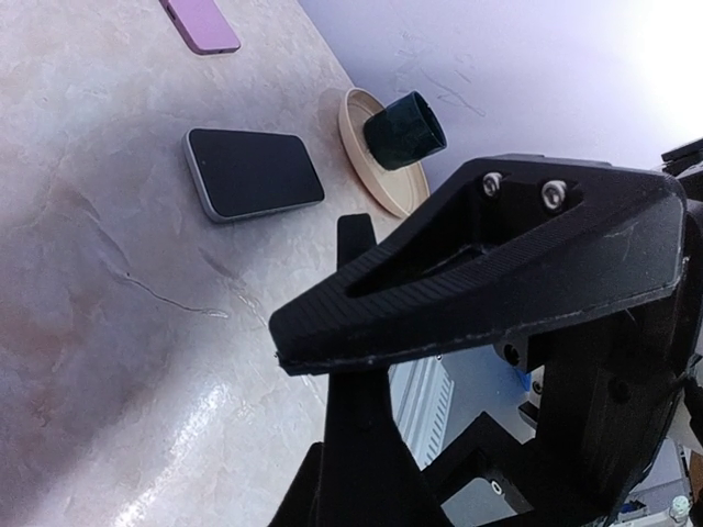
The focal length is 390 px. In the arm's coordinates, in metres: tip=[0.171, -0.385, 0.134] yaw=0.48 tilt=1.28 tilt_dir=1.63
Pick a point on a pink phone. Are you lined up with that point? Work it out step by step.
Pink phone: pixel (205, 32)
Where the gripper would land if lowered vertically: (150, 459)
Error right in the image ~ -0.069 m, ignoring height (the point only appears right of the landing spot because of the viewpoint)
Error up in the image ~ 0.329 m
Image right, in the arm's axes = (cos(yaw), sin(yaw)) = (cos(0.48), sin(0.48)) = (0.887, 0.462)
Image up, in the arm's axes = (-sin(yaw), cos(yaw)) = (-0.462, 0.887)
Move = error right * image right + error up * image up = -0.069 * (0.887, 0.462) + 0.329 * (-0.462, 0.887) = (-0.213, 0.260) m
Goal = tip + move = (0.171, -0.385) + (-0.213, 0.260) = (-0.042, -0.125) m
Distance to move = sqrt((-0.213)**2 + 0.260**2) = 0.336 m
Lined up (within 0.02 m)? 0.336 >= 0.02, so no
